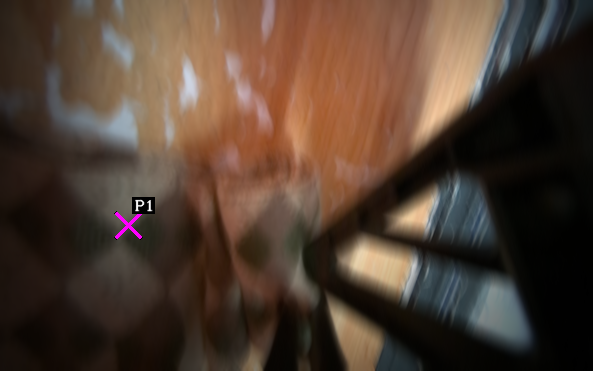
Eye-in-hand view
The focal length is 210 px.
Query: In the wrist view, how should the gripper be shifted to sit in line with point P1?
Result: Left by 2.2 inches, up by 1.7 inches
